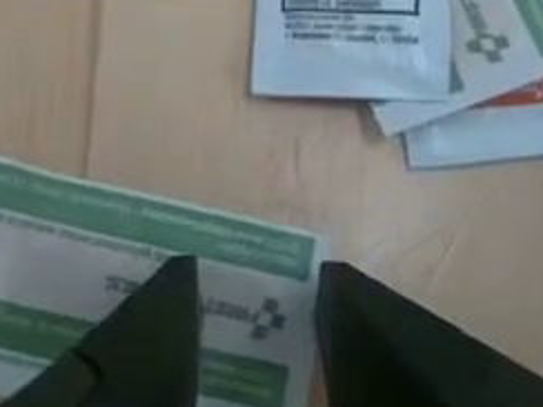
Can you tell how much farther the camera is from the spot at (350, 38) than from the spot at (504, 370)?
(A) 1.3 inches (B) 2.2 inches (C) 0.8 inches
A
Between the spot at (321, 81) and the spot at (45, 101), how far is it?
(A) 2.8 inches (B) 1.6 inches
B
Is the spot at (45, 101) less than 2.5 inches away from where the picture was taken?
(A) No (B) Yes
A
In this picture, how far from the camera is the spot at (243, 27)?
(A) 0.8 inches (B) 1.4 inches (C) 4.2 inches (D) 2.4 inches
C
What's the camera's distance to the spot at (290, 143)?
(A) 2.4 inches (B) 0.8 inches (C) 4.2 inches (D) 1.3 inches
C
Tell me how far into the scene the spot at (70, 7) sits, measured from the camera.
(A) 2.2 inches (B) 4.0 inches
B
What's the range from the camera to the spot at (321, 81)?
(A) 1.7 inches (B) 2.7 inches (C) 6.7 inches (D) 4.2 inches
D
